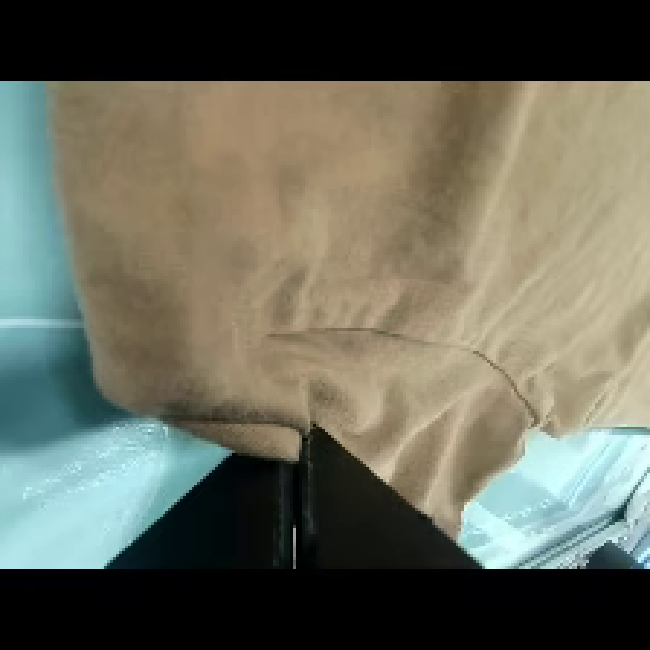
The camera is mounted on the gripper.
**In terms of distance from the camera, by what margin does point (27, 375) exceed point (30, 169), in centimetres?**
Just about 2.0 cm.

**If I'm looking through this camera, how far away is point (82, 221), in centimetres?**
Approximately 11.4 cm.

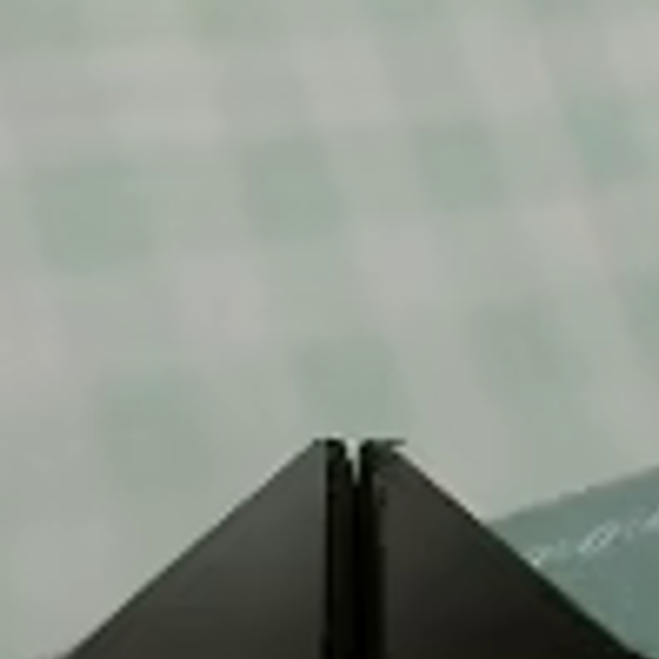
**In terms of distance from the camera, by what margin does point (542, 376) exceed point (3, 429), in centimetres?**
Just about 10.7 cm.

**If I'm looking through this camera, how far away is point (49, 409), in centimetres?**
Approximately 49.7 cm.

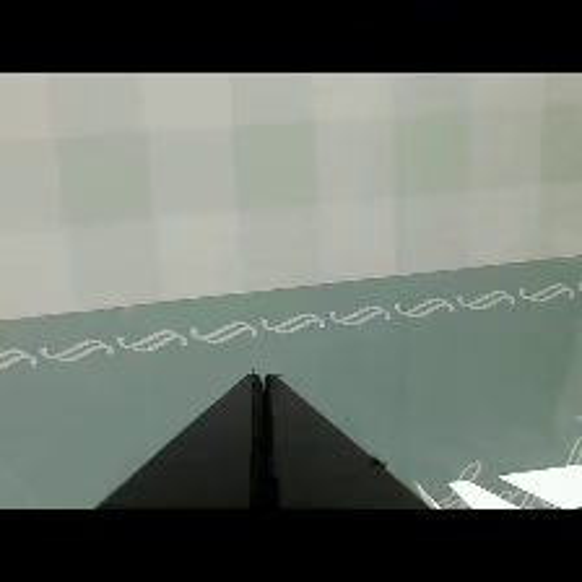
**In terms of distance from the camera, by what margin does point (559, 333) exceed point (185, 115), in centimetres?**
Just about 6.1 cm.

**If I'm looking through this camera, how far away is point (151, 222), in centimetres?**
Approximately 28.9 cm.

